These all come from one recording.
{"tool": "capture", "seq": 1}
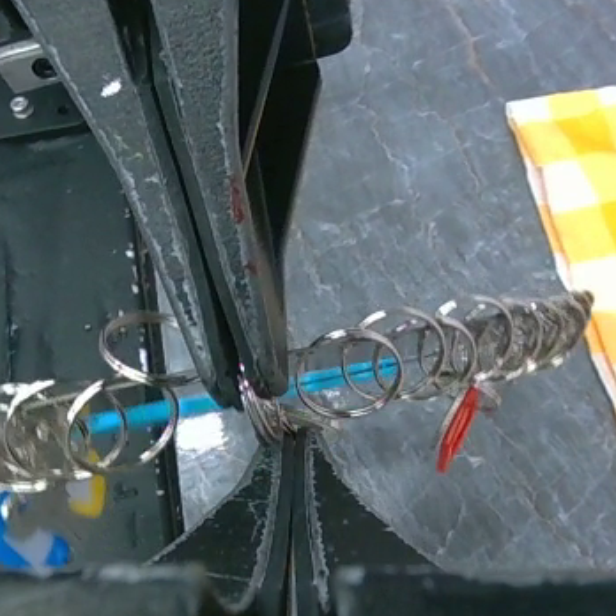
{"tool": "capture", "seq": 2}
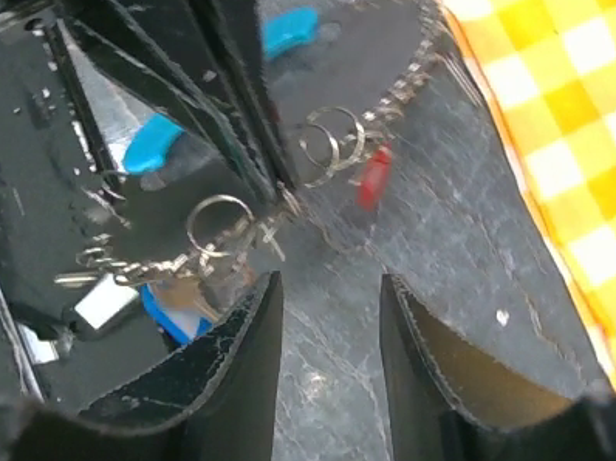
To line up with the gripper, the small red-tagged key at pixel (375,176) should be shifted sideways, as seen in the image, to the left.
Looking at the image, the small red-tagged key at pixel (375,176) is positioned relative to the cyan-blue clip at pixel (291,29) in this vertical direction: down.
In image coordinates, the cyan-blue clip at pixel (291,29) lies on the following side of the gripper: left.
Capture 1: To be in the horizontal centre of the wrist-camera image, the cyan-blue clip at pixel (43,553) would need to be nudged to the right.
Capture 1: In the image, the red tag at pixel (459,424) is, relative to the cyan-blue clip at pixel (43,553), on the right.
